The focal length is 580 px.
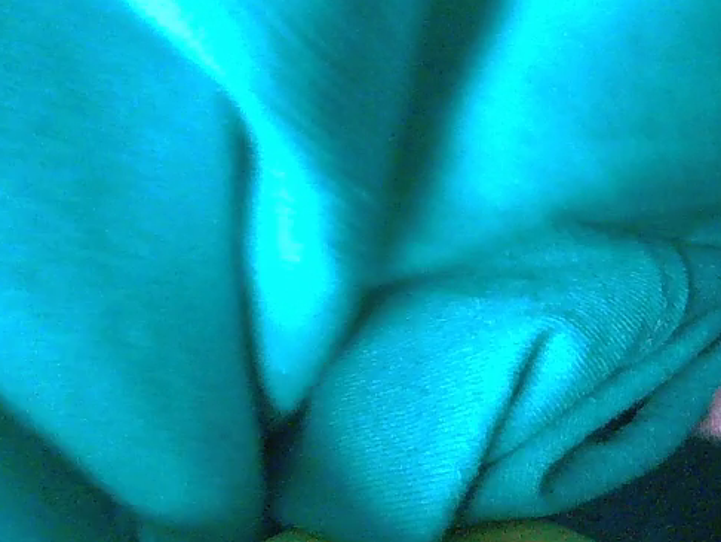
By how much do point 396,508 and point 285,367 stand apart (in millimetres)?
22

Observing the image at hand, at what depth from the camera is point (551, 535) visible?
2.73 inches

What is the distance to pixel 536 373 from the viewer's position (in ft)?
0.212

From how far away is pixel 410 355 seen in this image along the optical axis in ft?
0.223

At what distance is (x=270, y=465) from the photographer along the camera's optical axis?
79 mm

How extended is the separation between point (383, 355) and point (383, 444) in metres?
0.010

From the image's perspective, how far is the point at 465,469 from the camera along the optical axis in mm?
64

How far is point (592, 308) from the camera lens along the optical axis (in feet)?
0.210

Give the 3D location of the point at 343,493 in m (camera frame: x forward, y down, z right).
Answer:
(0.070, 0.027, -0.002)

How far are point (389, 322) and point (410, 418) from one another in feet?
0.039

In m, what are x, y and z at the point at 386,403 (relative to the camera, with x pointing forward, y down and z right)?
(0.068, 0.016, 0.003)

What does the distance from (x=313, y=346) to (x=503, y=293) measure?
0.078 feet

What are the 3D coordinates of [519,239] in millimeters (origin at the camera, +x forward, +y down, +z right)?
(70, -4, 20)

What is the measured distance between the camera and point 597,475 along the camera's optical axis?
0.077 m

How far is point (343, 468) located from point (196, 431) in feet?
0.060

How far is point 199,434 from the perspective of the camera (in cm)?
7.1

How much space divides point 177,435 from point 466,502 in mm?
36

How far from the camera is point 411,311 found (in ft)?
0.231
